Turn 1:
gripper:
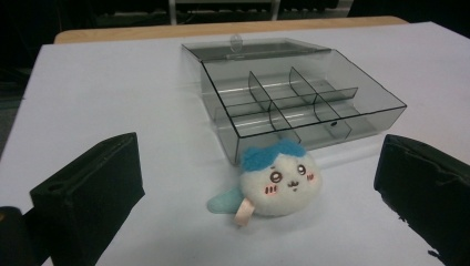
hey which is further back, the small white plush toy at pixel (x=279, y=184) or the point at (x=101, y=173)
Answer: The small white plush toy at pixel (x=279, y=184)
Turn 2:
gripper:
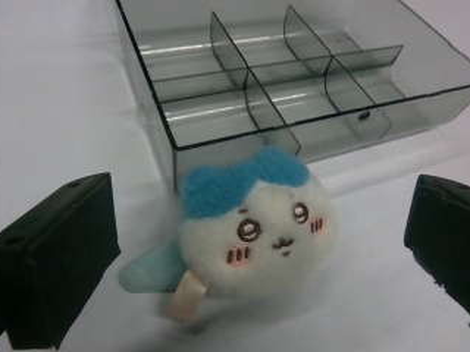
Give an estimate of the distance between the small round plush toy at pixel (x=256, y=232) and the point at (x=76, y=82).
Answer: 5.9 in
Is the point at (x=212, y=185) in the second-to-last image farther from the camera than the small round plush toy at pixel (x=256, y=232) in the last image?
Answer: Yep
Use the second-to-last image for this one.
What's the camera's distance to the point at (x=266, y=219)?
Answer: 7.4 in
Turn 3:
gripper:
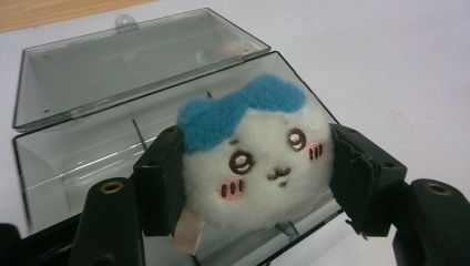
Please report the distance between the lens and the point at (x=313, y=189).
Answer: 3.1 in
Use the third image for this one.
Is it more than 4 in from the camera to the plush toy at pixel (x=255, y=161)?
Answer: Nope
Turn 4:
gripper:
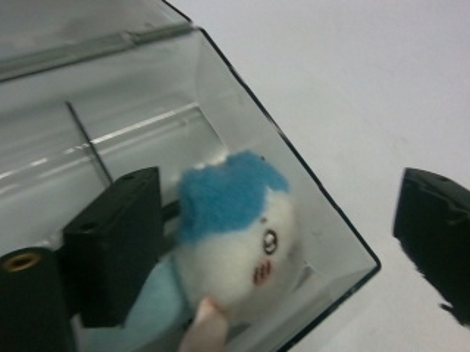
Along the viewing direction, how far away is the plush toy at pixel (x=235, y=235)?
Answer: 3.7 in
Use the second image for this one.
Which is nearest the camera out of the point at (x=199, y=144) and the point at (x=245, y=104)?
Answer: The point at (x=199, y=144)
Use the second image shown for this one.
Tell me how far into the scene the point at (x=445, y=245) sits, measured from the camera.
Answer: 3.1 in
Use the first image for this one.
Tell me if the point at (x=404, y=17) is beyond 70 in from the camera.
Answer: Nope
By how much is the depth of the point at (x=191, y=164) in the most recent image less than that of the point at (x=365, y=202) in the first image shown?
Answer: 1.9 in
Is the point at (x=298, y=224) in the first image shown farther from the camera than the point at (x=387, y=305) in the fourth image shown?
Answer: Yep
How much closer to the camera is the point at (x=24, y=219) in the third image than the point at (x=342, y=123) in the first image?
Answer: 2.7 in
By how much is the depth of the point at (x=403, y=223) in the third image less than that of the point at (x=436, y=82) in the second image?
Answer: 5.5 in
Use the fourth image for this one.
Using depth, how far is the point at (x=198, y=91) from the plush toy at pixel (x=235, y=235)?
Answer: 3.8 in
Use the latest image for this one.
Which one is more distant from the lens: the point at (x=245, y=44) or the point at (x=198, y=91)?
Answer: The point at (x=245, y=44)
